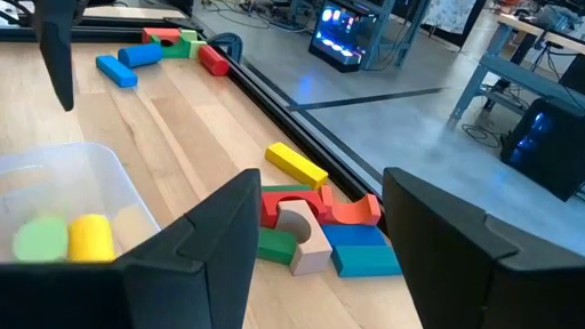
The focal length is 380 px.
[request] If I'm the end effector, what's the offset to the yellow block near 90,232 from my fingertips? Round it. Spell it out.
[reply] left by fifteen centimetres, down by eleven centimetres, forward by thirteen centimetres
